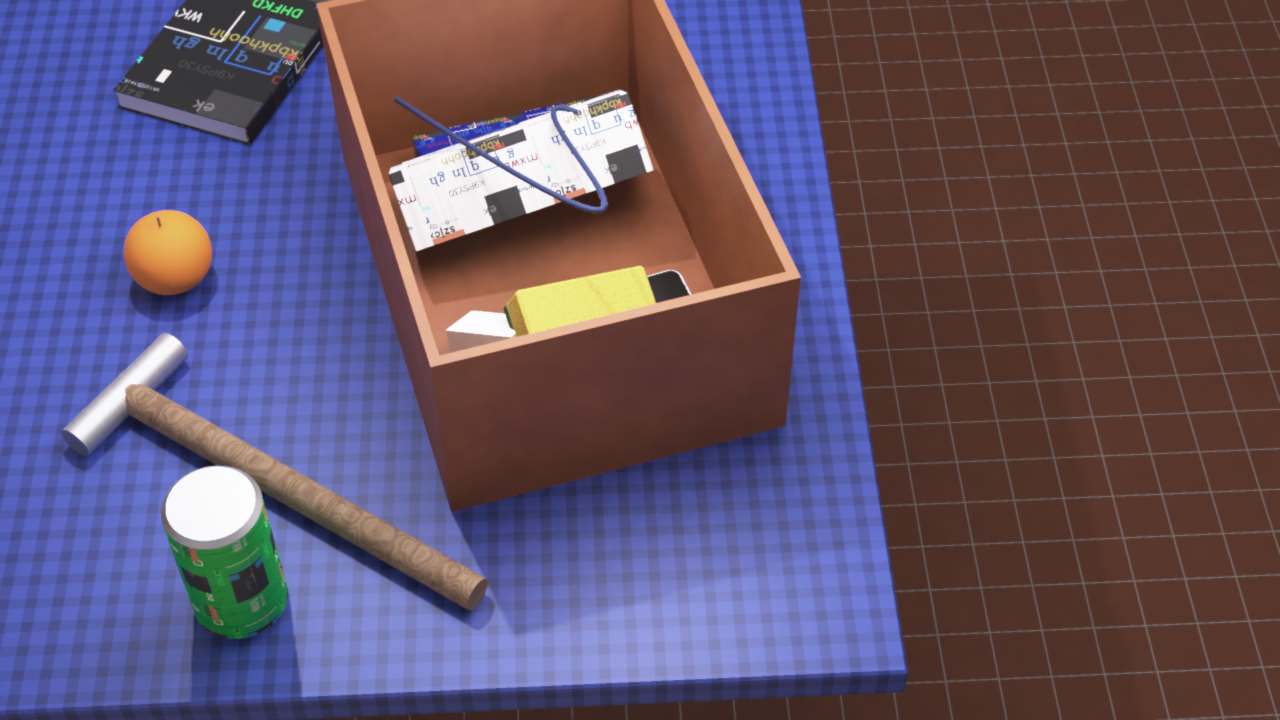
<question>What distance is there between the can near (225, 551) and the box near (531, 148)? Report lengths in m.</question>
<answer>0.42 m</answer>
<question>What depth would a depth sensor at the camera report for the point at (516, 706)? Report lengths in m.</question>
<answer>1.28 m</answer>
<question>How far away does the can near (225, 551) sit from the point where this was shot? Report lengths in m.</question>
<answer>1.20 m</answer>
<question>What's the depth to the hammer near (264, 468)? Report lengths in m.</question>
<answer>1.35 m</answer>
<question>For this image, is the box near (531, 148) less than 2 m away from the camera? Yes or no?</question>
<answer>yes</answer>
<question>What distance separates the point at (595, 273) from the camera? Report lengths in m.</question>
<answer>1.50 m</answer>
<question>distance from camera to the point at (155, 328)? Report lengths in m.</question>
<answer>1.47 m</answer>
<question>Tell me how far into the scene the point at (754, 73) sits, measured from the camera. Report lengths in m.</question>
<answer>1.65 m</answer>
